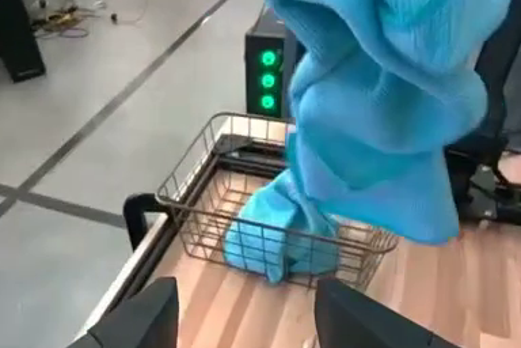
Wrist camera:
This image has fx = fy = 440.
With 54 cm more along my pointing direction, would I still be short of the blue towel at (281, 238)? Write 1 for yes and 0 for no. -> 0
Should the TCP slide left or right to align with the blue towel at (281, 238)? -> Right.
